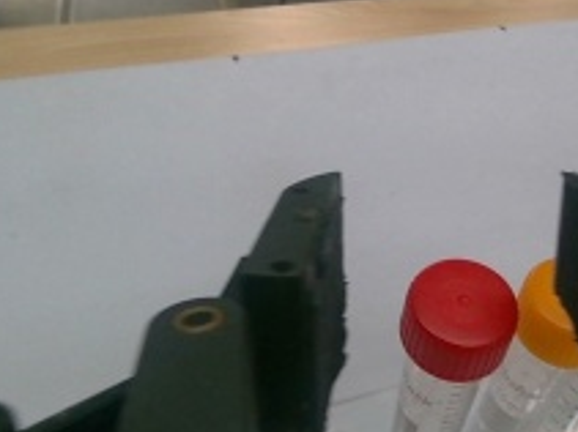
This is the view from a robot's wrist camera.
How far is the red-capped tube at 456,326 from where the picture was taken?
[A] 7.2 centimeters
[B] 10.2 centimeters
B
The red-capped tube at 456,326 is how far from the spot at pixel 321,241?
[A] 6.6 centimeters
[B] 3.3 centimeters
B
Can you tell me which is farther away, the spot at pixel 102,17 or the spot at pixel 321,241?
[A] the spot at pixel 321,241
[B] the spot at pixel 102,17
B
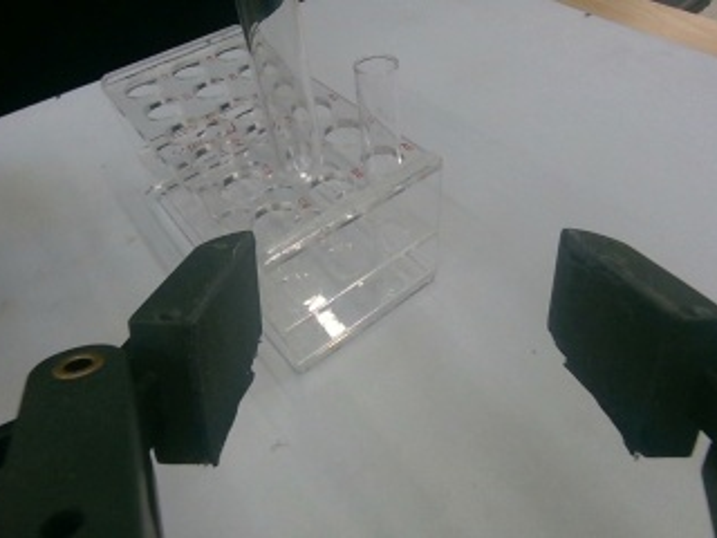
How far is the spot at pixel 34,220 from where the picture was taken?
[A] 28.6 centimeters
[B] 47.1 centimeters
A
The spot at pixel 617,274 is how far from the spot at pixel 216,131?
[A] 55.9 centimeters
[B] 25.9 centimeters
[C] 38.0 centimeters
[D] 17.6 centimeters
D
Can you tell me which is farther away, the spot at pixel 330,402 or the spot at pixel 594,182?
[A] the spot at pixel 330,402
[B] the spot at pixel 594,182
B
